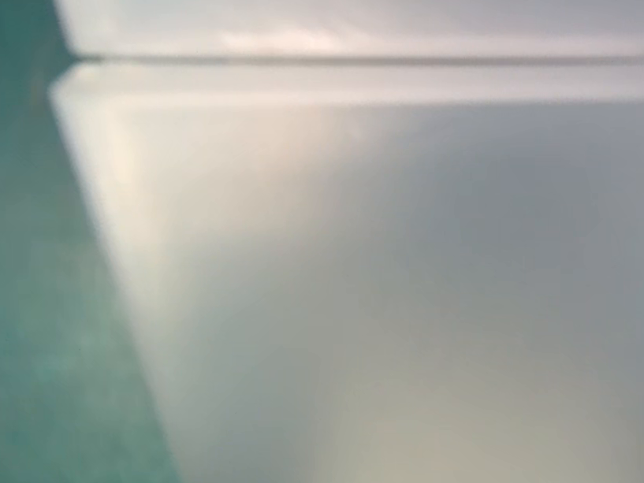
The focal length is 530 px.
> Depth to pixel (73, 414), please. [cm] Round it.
Roughly 16 cm.
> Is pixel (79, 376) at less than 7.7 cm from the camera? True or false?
False
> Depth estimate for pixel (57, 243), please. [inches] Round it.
Approximately 5 in.
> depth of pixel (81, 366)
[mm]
Roughly 150 mm from the viewpoint.
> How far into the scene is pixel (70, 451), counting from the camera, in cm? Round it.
Roughly 16 cm from the viewpoint.
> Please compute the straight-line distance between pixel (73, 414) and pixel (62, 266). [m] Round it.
I get 0.04 m.
